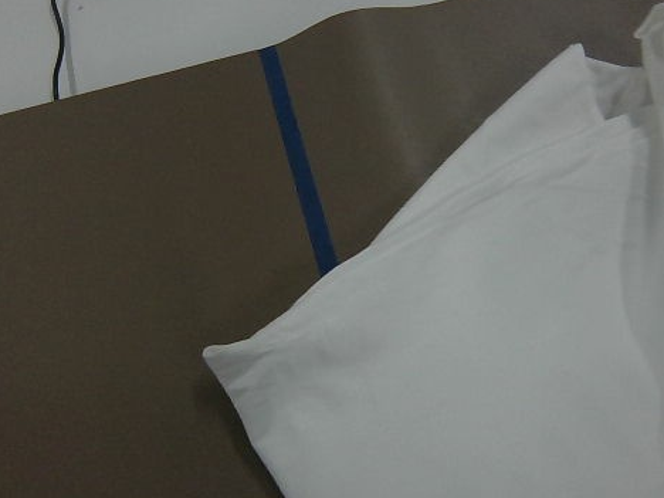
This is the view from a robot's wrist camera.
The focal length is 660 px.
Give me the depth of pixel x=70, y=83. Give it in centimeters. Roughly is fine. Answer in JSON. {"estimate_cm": 51}
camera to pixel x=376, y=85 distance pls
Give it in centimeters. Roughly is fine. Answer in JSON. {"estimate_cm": 36}
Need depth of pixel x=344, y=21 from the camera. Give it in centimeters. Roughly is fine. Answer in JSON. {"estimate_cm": 38}
